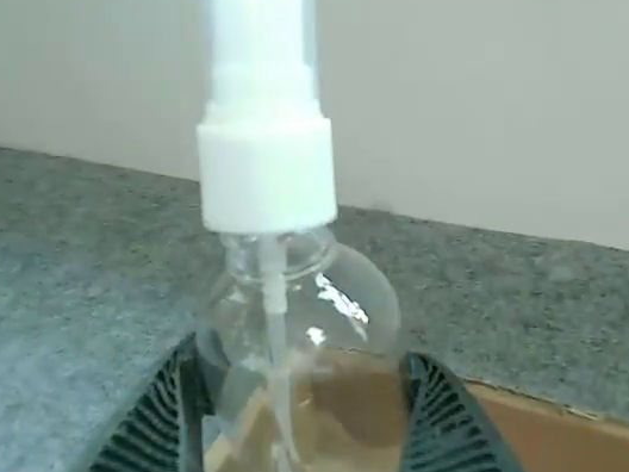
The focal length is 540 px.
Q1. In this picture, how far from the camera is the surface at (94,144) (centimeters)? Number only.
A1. 38.1

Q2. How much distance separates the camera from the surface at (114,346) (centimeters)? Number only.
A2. 22.5

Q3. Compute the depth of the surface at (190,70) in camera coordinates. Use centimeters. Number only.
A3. 31.8

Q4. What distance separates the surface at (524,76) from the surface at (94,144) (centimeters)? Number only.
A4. 28.3

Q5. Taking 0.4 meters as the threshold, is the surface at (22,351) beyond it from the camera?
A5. No.

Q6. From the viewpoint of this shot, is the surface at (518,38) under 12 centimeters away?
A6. No.

